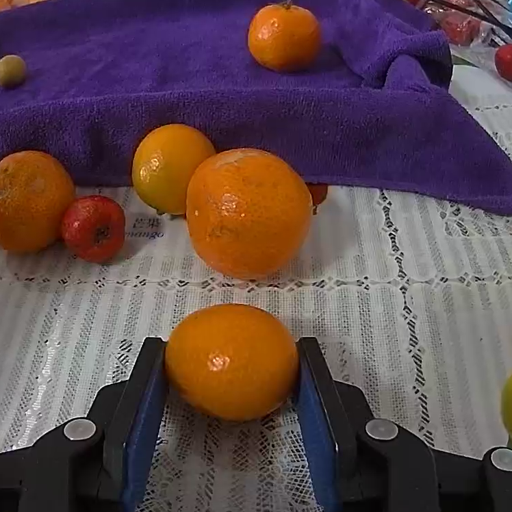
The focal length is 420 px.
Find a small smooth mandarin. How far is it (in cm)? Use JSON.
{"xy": [231, 360], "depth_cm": 10.0}
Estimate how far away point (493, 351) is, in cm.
11.9
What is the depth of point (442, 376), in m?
0.116
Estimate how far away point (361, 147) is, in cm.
16.1
